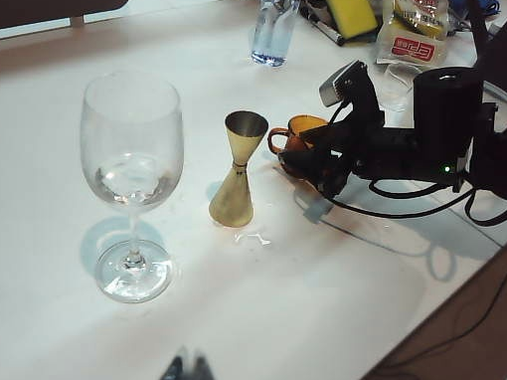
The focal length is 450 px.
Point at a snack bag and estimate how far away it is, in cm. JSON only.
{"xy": [413, 35], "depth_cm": 78.7}
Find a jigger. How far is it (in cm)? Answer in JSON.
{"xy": [231, 204], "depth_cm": 49.1}
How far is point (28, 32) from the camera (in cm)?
74.0
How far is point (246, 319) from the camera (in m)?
0.423
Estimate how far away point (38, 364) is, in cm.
36.9
